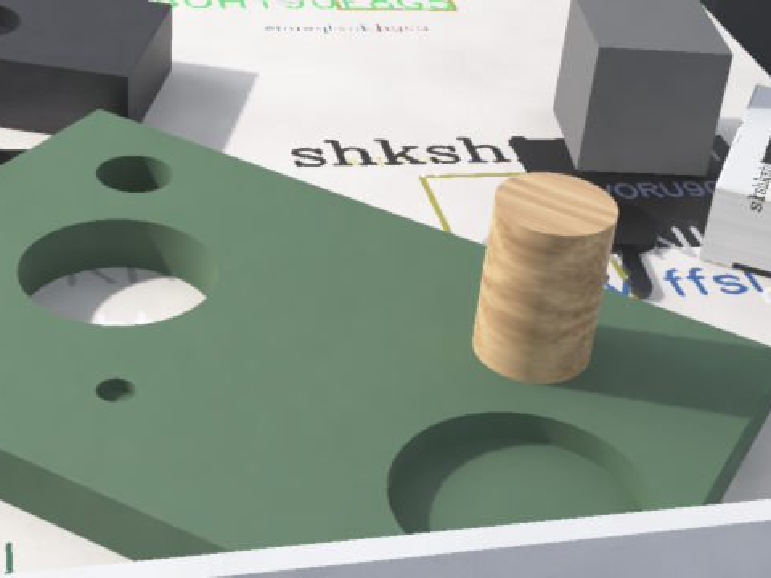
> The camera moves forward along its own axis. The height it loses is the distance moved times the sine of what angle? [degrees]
33
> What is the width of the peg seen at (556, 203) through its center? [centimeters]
2.7
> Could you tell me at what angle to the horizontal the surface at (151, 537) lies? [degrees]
90
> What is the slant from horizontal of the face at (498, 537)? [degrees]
0
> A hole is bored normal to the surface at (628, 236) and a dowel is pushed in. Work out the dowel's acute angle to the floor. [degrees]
89
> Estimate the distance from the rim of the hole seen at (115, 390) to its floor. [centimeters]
0.3
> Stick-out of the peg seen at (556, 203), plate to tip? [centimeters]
3.8
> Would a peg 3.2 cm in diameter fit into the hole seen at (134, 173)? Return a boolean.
False
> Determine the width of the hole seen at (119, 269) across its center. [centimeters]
4.6
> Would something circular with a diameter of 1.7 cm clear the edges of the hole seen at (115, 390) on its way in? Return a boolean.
False
